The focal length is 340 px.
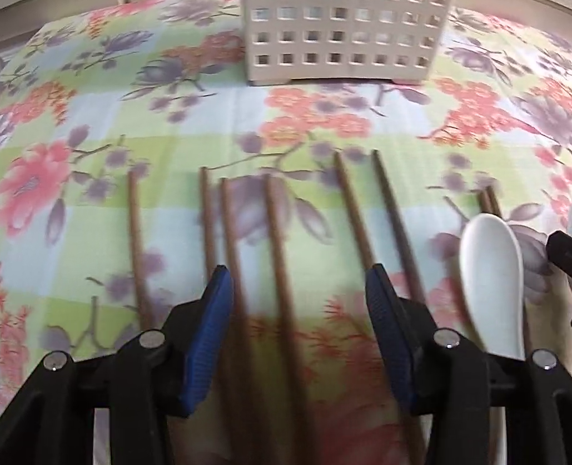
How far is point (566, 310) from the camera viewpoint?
142mm

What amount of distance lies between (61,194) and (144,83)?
116mm

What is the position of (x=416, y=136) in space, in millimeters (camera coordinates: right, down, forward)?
(86, -62, 208)

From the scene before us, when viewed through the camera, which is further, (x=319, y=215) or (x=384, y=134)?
(x=384, y=134)

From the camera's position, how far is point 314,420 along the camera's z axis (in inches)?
4.98

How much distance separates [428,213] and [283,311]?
94mm

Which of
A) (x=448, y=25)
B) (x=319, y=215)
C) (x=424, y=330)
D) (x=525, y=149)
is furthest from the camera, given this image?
(x=448, y=25)

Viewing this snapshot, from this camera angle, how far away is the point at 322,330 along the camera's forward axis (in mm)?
147

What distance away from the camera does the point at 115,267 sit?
0.527ft

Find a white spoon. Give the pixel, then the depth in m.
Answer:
(493, 280), 0.142 m

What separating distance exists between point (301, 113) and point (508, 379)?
196mm

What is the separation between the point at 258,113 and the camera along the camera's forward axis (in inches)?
8.59

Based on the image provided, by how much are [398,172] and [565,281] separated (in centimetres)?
12.5

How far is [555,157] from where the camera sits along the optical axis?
0.660ft

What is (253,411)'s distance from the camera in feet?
0.420

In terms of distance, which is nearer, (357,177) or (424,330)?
(424,330)

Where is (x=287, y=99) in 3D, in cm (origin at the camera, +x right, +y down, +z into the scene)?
(0.0, -9.2, 22.6)

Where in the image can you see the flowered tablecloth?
(39, 135)

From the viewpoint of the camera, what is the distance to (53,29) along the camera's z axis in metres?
0.327
